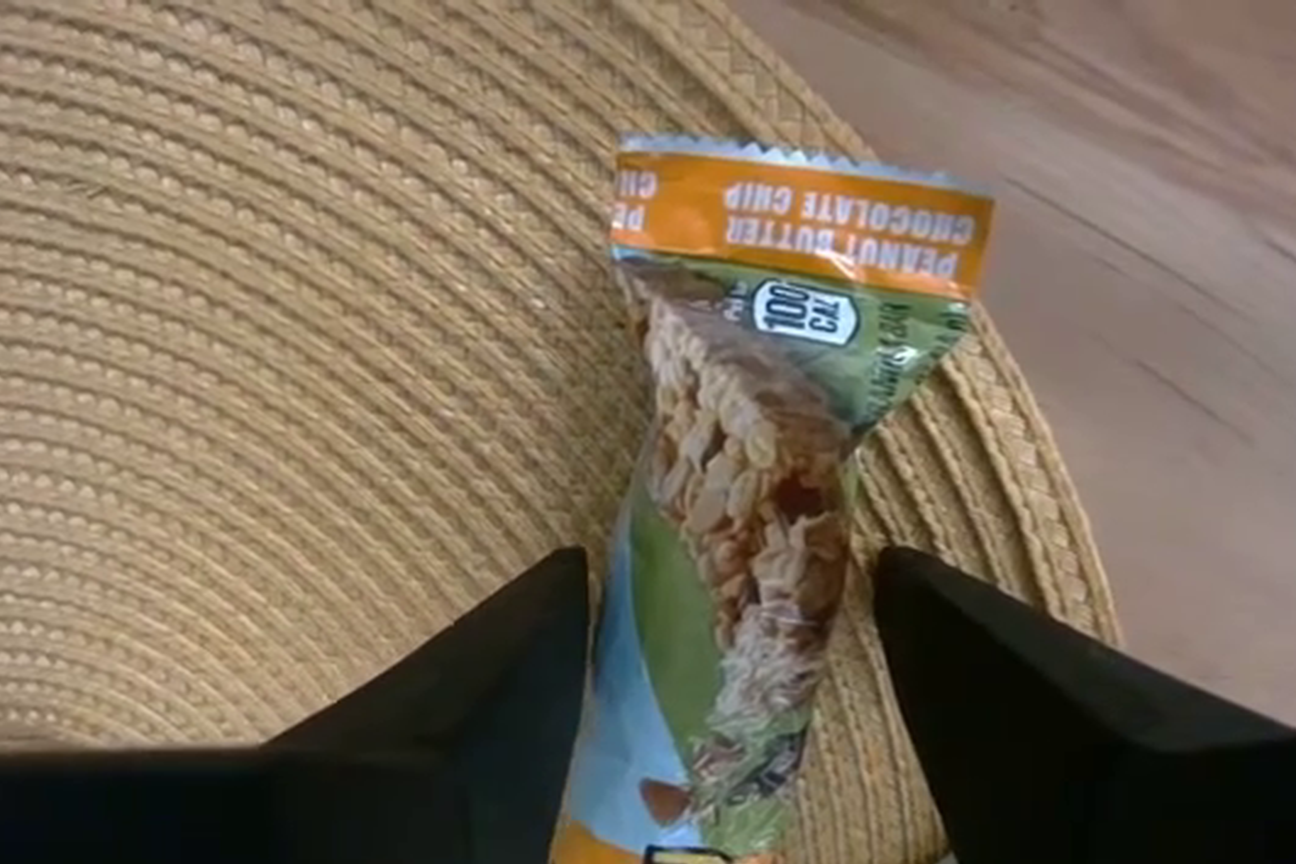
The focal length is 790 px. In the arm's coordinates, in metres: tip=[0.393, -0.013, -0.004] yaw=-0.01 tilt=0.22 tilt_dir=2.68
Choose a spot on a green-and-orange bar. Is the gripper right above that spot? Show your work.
Green-and-orange bar: pixel (760, 440)
Going straight down, the gripper lands at: (736, 576)
Gap right in the image ≈ 0.004 m
Gap up in the image ≈ 0.025 m
Image right, in the arm's axes = (cos(yaw), sin(yaw)) = (cos(-0.01), sin(-0.01)) = (1.000, -0.010)
Image up, in the arm's axes = (-sin(yaw), cos(yaw)) = (0.010, 1.000)
Move = gap right × image right + gap up × image up = 0.004 × (1.000, -0.010) + 0.025 × (0.010, 1.000) = (0.004, 0.025) m
New position = tip + move = (0.393, -0.013) + (0.004, 0.025) = (0.397, 0.012) m
Length of the move = √(0.004² + 0.025²) = 0.025 m
Lined up (within 0.02 m)? 0.025 ≥ 0.02, so no
